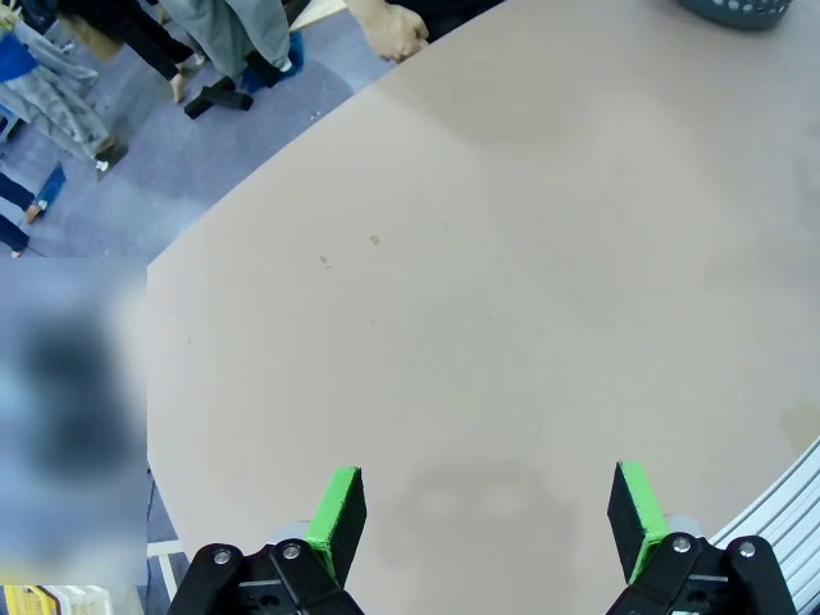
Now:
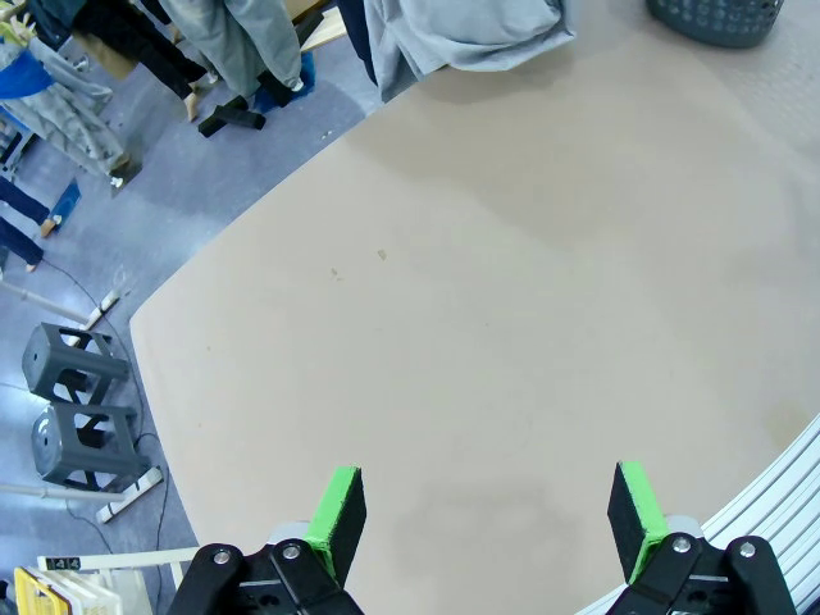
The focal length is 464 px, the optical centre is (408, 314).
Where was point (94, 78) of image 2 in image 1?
[80, 61]
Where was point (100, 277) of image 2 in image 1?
[85, 263]
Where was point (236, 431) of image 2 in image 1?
[219, 429]
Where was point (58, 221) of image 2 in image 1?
[43, 206]
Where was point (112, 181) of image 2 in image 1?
[97, 165]
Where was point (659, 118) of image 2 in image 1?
[672, 98]
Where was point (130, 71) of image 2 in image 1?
[115, 52]
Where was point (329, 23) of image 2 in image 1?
[319, 3]
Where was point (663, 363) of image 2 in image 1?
[679, 359]
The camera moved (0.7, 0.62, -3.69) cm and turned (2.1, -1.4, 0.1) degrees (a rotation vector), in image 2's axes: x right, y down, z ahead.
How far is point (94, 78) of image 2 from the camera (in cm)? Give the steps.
Match in image 1: (80, 61)
Lens distortion: too large to triangulate
Depth by eye ≈ 267.2 cm
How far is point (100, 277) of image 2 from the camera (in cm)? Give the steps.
Match in image 1: (85, 263)
Lens distortion: too large to triangulate
Depth by eye ≈ 194.3 cm
